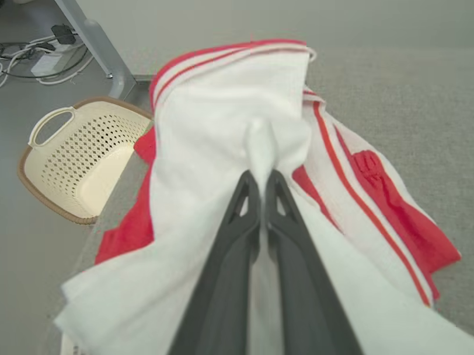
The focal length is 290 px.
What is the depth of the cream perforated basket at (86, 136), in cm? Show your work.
Real size ≈ 26.3 cm
Edges: (46, 206), (109, 98)
Size in pixels = √((109 − 46)² + (206 − 98)²) = 125 px
Depth = focal length × real size ÷ size in pixels = 290 × 26.3 ÷ 125 = 61.0 cm
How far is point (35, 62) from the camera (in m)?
1.10
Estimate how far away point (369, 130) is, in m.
0.22
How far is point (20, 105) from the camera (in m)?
0.97
